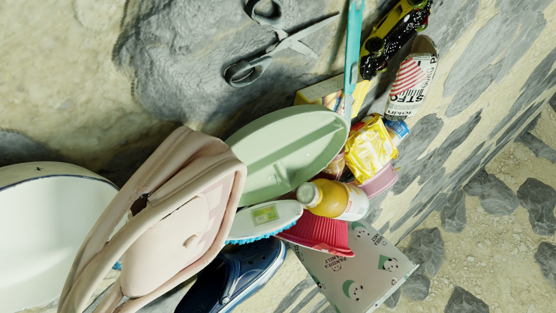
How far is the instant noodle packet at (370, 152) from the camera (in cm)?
79.1
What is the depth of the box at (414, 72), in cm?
71.3
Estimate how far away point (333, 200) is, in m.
0.681
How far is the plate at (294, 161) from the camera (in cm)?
58.0
